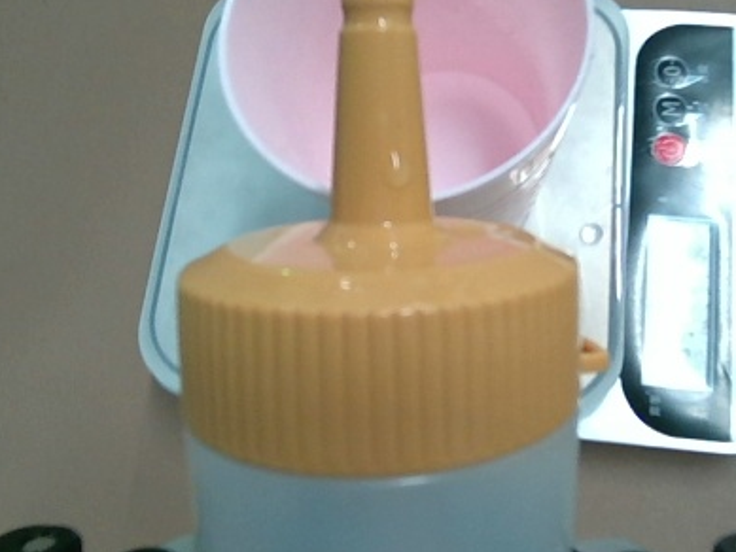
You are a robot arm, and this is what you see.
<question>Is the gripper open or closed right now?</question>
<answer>I can't tell for sure, since only small dark bits show at the bottom corners and the bottle hides the rest.</answer>
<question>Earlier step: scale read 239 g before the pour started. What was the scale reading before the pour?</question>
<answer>It read 239 g before the pour.</answer>
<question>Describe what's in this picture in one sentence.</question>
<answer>A squeeze bottle with a mustard-coloured ribbed cap and nozzle is close to the camera, with a pink-lined cup on a digital scale behind it on a brown surface.</answer>
<question>How far is the sauce bottle near 377,492 from where the picture was taken? A rough figure will do.</question>
<answer>74 mm.</answer>
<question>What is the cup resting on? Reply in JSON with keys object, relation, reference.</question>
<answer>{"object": "cup", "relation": "on", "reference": "digital scale"}</answer>
